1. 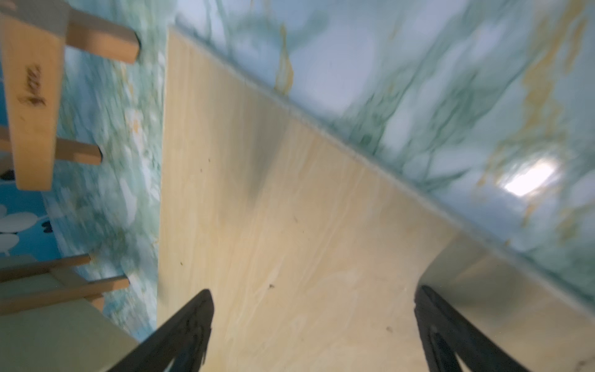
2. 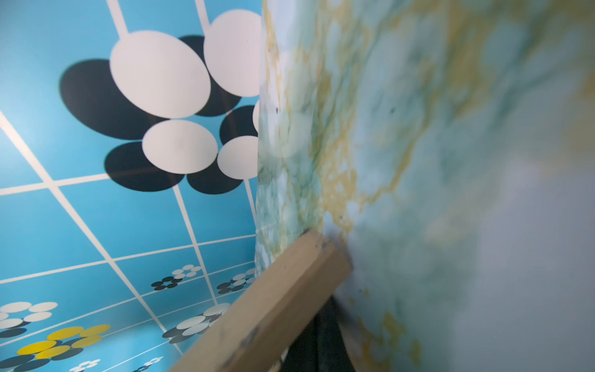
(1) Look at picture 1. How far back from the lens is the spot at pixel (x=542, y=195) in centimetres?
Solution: ~7 cm
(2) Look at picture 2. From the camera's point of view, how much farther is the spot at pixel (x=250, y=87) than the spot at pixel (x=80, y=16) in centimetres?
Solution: ~6 cm
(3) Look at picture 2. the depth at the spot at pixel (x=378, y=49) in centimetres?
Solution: ~5 cm
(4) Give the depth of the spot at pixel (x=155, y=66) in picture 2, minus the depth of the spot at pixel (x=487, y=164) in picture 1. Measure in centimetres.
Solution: 6 cm
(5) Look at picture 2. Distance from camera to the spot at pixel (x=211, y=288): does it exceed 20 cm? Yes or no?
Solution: yes
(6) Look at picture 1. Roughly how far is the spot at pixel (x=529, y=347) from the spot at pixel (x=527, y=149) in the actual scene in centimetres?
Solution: ~8 cm
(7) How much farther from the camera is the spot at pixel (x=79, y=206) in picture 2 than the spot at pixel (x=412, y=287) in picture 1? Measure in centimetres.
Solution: 8 cm
